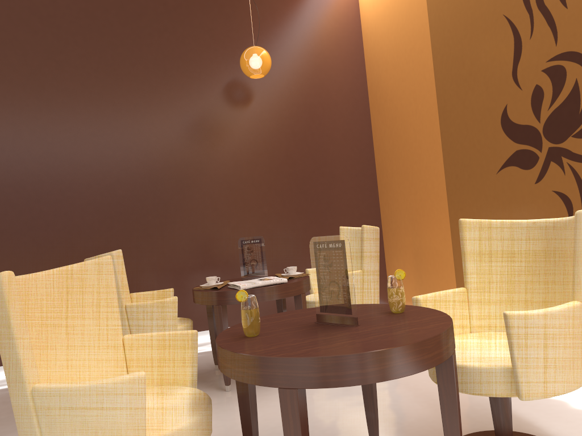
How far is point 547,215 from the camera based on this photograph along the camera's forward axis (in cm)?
291

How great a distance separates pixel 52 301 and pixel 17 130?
10.6 feet

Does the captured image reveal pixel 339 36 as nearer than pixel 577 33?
No

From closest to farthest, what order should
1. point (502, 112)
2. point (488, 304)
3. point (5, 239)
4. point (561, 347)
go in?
point (561, 347)
point (488, 304)
point (502, 112)
point (5, 239)

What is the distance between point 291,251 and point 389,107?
1.77 metres

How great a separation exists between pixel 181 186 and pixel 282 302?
5.73ft

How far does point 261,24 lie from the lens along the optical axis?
17.5 feet

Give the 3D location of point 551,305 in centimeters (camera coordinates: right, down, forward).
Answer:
(115, 39, 223)

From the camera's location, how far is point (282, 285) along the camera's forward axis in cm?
339

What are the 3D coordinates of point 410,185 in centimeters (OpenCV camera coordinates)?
(111, -31, 472)

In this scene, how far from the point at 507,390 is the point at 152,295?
2.72 metres

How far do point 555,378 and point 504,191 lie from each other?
1709 millimetres

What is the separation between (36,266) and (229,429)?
109 inches

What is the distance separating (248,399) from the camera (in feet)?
6.67

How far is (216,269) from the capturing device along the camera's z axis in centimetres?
513

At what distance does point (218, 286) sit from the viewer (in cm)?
346

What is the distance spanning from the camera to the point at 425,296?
7.82ft

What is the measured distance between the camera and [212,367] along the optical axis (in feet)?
13.3

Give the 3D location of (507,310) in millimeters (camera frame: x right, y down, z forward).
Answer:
(1035, 441, 2406)

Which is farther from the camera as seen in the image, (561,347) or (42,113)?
(42,113)

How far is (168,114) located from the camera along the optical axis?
5059 millimetres

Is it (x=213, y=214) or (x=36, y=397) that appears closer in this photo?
(x=36, y=397)

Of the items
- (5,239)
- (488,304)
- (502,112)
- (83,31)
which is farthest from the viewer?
(83,31)
